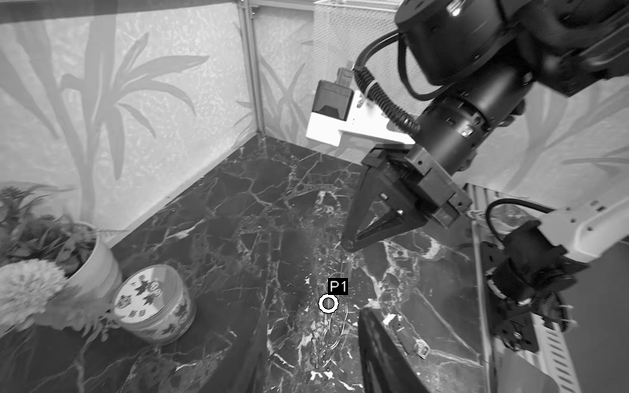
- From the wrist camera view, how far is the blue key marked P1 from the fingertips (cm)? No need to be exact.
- About 33 cm.
